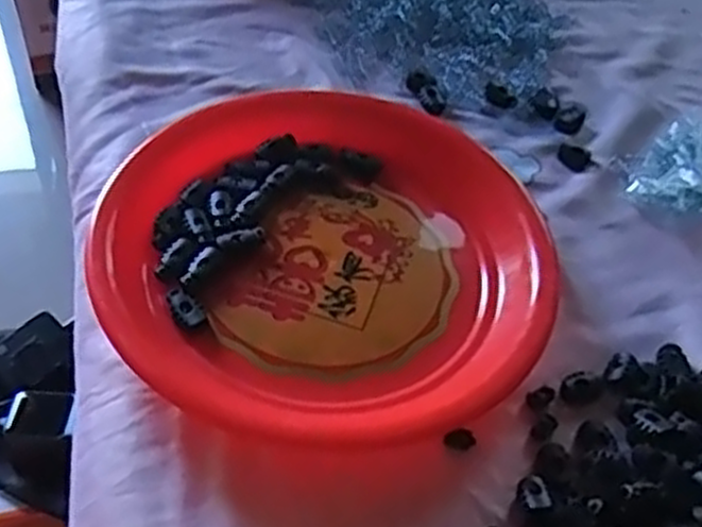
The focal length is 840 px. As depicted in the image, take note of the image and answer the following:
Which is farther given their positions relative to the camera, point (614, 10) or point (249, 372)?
point (614, 10)

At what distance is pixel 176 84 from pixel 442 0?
21.9 cm

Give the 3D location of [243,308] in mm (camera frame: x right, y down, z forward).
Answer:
(-59, 25, 465)

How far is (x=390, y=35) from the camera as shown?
2.077ft

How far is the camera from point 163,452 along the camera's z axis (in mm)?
415

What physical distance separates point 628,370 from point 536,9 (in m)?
0.33

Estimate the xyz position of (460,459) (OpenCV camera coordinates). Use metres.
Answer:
(0.056, 0.100, 0.431)

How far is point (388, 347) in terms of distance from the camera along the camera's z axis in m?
0.47

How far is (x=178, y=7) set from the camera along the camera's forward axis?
64.0 cm

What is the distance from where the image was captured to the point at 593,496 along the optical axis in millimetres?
405

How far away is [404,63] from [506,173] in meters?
0.14

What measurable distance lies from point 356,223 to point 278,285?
69 millimetres

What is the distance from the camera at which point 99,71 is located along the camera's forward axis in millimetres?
582

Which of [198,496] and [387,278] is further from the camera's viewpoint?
[387,278]

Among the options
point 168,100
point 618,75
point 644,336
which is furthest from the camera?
point 618,75

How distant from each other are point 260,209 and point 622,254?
0.741 feet

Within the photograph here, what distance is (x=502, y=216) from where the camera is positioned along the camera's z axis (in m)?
0.51

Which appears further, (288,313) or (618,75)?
(618,75)

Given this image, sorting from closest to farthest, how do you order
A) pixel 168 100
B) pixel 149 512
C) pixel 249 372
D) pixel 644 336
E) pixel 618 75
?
pixel 149 512 < pixel 249 372 < pixel 644 336 < pixel 168 100 < pixel 618 75

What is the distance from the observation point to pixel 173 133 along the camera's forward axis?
0.53 metres

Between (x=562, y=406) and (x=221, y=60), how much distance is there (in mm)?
343

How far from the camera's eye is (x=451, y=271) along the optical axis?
0.50 m

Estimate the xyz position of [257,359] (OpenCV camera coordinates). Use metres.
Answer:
(-0.050, 0.052, 0.451)
